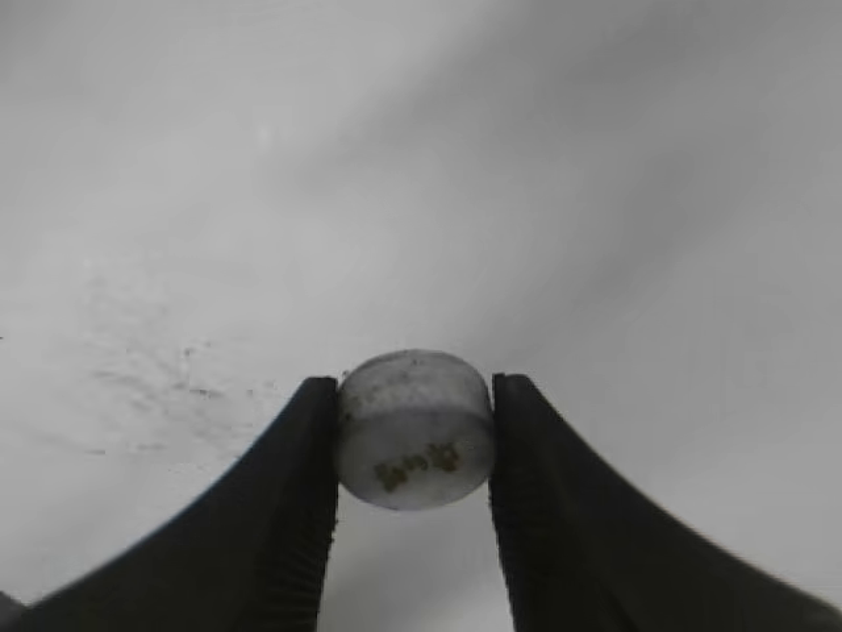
**How wide does the cap measure?**
In reality, the cap is 2.6 cm wide.

**Give me the depth of the cap.**
The depth of the cap is 10.8 cm.

